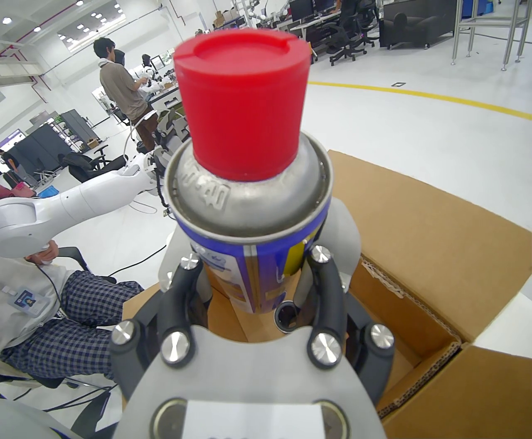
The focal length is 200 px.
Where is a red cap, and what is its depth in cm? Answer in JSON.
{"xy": [242, 81], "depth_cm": 4.0}
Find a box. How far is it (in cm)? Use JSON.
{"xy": [442, 264], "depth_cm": 18.9}
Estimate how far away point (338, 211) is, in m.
0.098
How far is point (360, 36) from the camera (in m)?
3.314
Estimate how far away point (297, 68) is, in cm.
4.3
